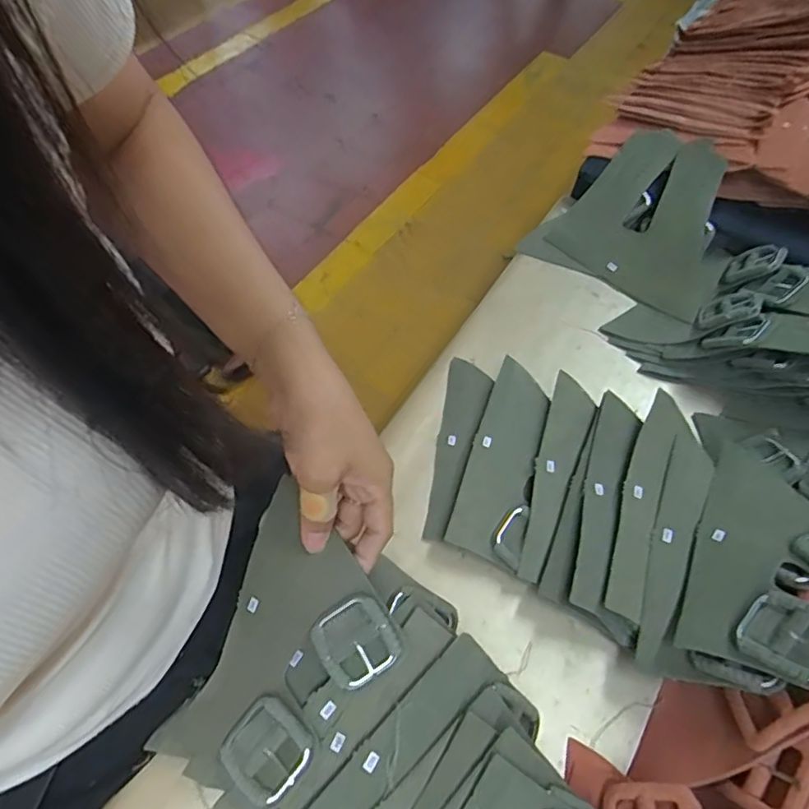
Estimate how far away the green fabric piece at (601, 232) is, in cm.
57.0
